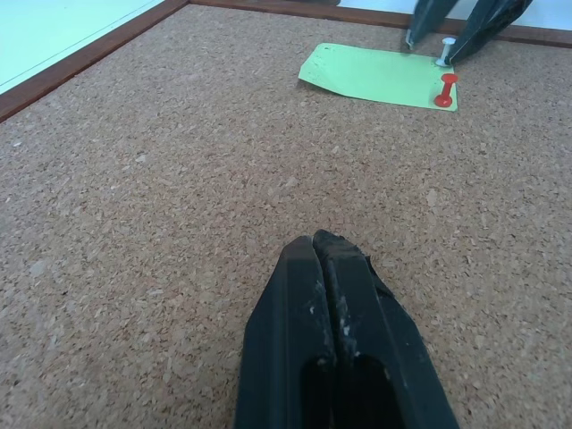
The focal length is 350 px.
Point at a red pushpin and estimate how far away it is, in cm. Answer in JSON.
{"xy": [443, 100], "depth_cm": 15.7}
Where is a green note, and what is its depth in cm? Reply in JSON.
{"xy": [396, 78], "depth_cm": 17.7}
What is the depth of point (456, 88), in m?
0.169
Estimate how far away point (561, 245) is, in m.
0.108
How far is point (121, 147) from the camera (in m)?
0.146
